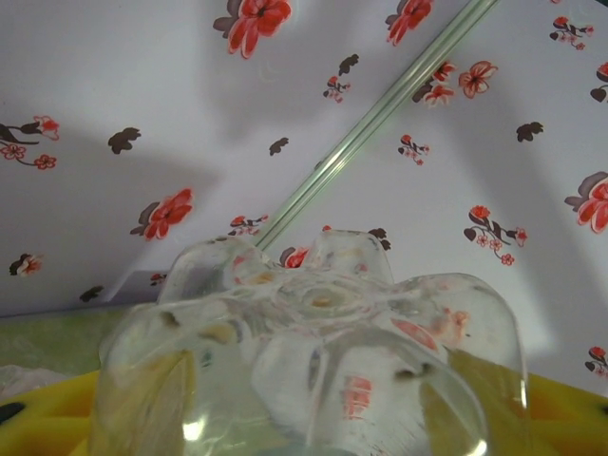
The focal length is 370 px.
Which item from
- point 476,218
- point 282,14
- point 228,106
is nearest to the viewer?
point 282,14

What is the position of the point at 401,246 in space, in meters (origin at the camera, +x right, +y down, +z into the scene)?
(0.191, 0.037, 0.732)

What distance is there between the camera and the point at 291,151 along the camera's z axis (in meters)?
0.696

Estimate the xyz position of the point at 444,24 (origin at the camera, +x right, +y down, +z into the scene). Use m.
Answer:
(0.261, -0.379, 0.689)

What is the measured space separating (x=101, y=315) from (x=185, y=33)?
0.495m

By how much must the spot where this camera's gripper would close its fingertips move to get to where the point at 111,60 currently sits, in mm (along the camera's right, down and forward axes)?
(-200, -202, 286)

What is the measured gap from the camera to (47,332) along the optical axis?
1.836ft

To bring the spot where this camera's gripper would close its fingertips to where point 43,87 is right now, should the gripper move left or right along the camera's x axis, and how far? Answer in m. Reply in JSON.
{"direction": "left", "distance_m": 0.257}

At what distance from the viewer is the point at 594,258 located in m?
0.589

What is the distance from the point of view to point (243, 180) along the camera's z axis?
67.4 centimetres

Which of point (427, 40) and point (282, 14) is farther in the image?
point (427, 40)

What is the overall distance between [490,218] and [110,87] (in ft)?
2.025

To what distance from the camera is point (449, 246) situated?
27.20 inches

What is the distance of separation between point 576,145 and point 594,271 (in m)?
0.207

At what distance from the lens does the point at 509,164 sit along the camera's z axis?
0.654m

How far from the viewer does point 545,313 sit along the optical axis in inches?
24.16

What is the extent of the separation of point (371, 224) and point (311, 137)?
0.706 feet

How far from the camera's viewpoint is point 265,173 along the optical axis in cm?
69.7

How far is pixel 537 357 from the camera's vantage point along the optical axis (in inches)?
24.17

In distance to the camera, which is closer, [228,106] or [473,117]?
[228,106]

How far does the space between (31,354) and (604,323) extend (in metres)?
0.857

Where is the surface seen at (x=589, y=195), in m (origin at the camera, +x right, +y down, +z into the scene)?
(0.462, -0.053, 0.598)

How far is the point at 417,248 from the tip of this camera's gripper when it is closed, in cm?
66.0

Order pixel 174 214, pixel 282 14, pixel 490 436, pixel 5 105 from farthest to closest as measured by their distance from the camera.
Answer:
pixel 174 214
pixel 282 14
pixel 5 105
pixel 490 436

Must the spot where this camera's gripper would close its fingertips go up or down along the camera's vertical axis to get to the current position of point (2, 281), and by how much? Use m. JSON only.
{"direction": "down", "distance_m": 0.043}

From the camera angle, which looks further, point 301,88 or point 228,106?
point 301,88

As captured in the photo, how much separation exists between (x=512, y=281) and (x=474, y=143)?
255 mm
